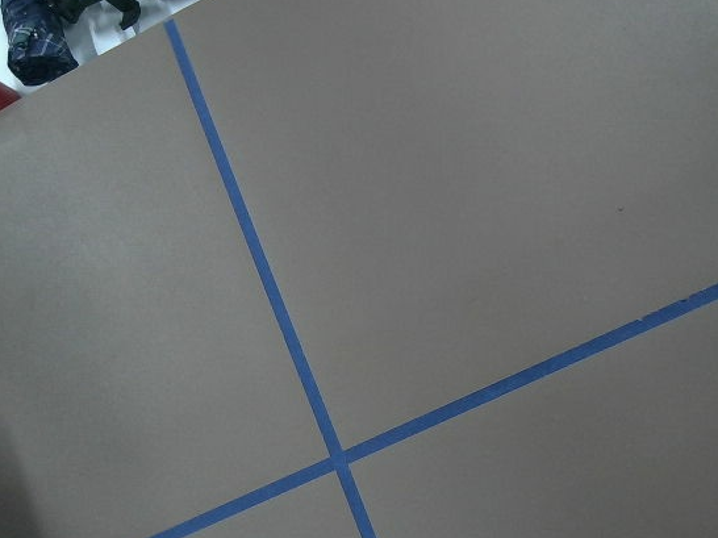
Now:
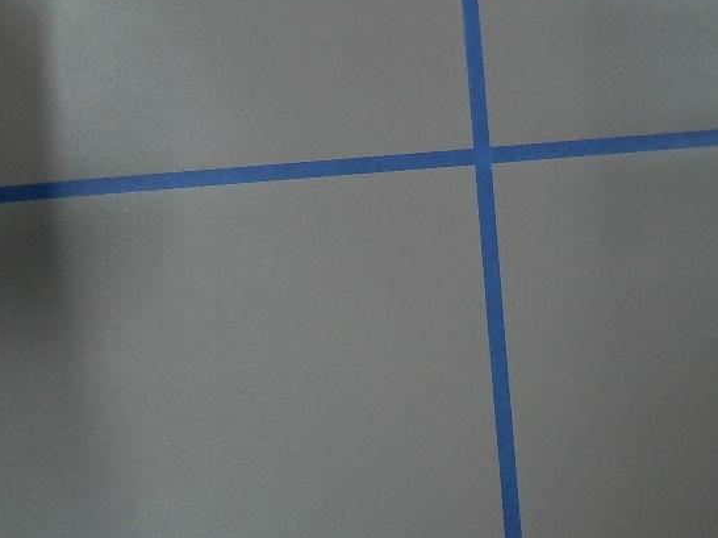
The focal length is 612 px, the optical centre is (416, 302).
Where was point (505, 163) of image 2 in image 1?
[358, 460]
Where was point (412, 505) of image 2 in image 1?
out of view
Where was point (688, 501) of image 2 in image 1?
out of view
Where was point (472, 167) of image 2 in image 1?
[334, 473]
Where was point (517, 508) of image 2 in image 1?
out of view
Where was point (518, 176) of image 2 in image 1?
[373, 467]
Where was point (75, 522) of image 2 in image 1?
out of view
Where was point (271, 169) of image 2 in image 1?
[186, 525]
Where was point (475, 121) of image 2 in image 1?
[326, 434]
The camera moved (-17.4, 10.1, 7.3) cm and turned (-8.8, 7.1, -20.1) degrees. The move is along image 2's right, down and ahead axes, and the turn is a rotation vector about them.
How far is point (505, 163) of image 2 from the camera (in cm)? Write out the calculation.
In image 1: (358, 460)
Lens distortion: small
Corrected for the turn = (358, 460) rotated by (8.8, -7.1, 20.1) degrees = (249, 325)
Shift in x = 249 - 505 = -256 px
Pixels from centre = 249 - 416 = -167 px
Depth = (focal length · move right - pixels from centre · move ahead) / shift = (612 · (-17.4) - (-167) · 7.3) / (-256) = (-10648.8 - (-1219.1)) / (-256) = -9429.7 / (-256) = 36.8 cm
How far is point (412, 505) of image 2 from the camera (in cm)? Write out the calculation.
In image 1: out of view, so can't triangulate
Depth ≈ 36.7 cm
